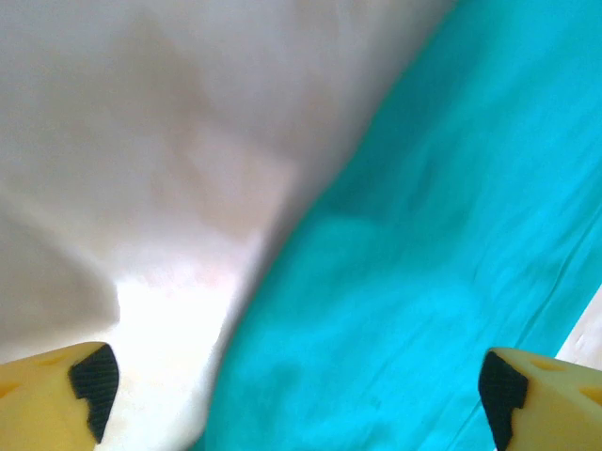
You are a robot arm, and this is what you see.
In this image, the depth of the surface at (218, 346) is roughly 12cm.
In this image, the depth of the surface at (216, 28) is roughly 9cm.
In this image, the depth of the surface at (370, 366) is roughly 15cm.
